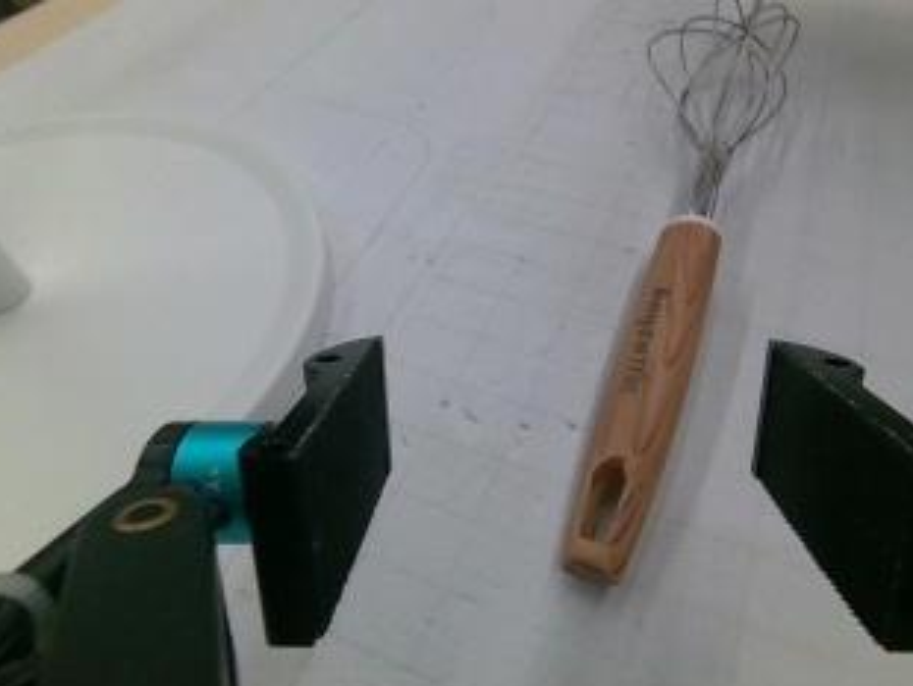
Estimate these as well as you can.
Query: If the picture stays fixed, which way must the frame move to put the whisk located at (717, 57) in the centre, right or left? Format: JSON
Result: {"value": "right"}
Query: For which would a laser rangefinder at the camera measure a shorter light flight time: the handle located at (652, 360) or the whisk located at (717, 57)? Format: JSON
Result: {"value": "the handle"}
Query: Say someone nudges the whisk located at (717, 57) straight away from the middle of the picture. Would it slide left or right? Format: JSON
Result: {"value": "right"}
